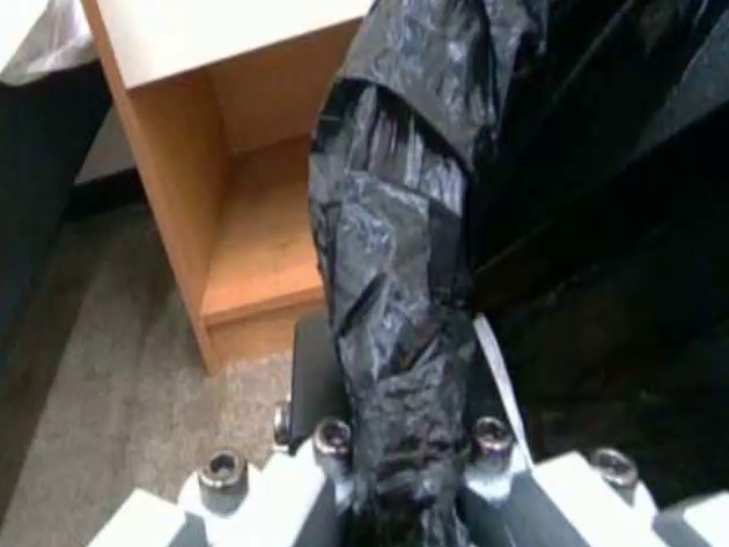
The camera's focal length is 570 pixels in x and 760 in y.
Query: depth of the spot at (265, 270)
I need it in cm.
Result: Somewhere near 66.7 cm.
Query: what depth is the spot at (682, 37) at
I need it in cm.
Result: Estimated at 15.1 cm.
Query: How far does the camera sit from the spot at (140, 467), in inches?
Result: Maybe 23.5 in.
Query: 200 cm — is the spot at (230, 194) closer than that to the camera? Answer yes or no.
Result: Yes
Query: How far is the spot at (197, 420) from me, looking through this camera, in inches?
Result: Its depth is about 24.7 in.
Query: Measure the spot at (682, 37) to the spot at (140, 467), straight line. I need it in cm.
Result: Somewhere around 59.1 cm.
